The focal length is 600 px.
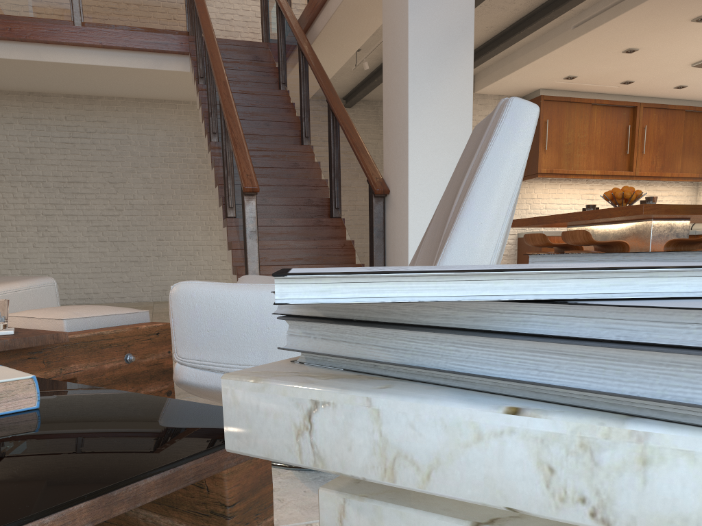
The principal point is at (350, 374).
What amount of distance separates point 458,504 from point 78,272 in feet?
30.3

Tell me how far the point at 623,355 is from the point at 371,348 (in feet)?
0.53

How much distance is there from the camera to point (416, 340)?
1.21 ft

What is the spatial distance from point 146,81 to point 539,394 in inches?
341

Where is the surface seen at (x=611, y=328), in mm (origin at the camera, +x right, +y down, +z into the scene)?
(126, -22, 289)

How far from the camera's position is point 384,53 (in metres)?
4.01

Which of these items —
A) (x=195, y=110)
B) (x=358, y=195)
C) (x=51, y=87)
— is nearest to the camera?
(x=358, y=195)

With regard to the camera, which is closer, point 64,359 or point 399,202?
point 64,359

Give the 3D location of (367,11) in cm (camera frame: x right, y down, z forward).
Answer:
(16, -341, 561)

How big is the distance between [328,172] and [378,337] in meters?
5.18

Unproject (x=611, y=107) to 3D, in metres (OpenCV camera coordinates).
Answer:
(3.74, -3.83, 8.57)

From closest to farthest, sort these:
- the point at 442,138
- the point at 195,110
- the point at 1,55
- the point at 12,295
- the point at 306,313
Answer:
1. the point at 306,313
2. the point at 12,295
3. the point at 442,138
4. the point at 1,55
5. the point at 195,110

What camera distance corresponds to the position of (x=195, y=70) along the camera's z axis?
679 centimetres

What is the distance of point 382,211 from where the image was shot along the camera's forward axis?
13.7ft

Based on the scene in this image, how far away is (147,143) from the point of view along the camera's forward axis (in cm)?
858

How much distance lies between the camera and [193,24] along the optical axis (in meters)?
6.90

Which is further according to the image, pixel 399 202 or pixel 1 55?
pixel 1 55

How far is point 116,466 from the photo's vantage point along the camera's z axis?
0.70 meters

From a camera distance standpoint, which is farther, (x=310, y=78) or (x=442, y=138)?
(x=310, y=78)

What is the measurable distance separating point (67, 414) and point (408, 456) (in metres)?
0.77

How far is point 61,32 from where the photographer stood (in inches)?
266

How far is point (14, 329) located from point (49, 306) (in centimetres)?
108

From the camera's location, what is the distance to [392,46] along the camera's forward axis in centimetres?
387
